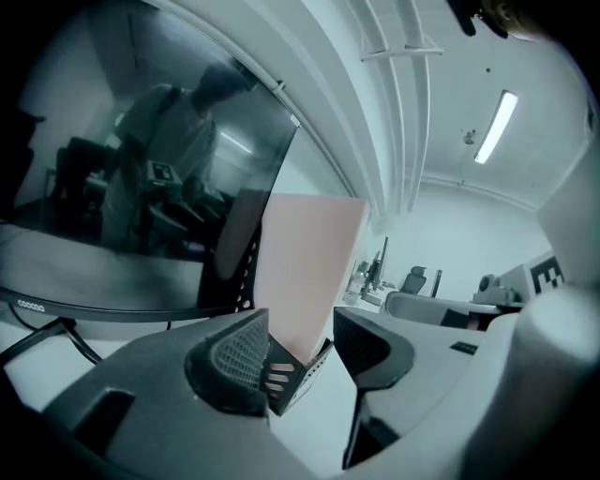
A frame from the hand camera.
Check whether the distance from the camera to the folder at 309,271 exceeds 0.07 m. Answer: Yes
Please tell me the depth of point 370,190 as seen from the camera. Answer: About 1.60 m
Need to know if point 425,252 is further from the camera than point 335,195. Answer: Yes
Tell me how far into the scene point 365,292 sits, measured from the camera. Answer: About 0.93 m
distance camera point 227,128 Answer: About 0.13 m
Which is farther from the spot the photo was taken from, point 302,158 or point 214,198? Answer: Point 302,158
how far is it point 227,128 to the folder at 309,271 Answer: About 0.20 m
